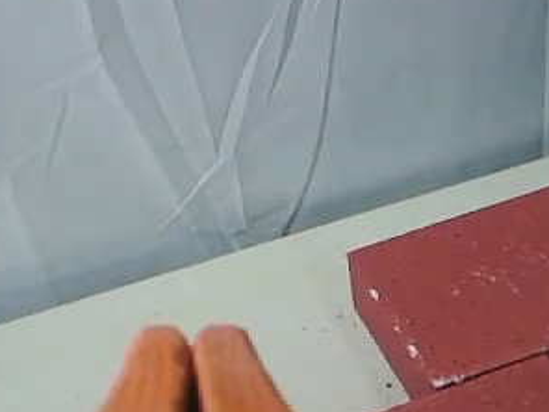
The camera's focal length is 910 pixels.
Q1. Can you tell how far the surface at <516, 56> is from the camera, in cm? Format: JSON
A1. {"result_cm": 70.1}

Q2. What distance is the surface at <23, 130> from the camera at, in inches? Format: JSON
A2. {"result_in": 23.9}

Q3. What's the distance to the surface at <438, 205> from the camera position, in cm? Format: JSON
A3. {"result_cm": 71.4}

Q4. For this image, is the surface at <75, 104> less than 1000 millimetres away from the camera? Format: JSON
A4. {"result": true}

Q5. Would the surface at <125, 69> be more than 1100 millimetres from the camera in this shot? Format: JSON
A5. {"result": false}

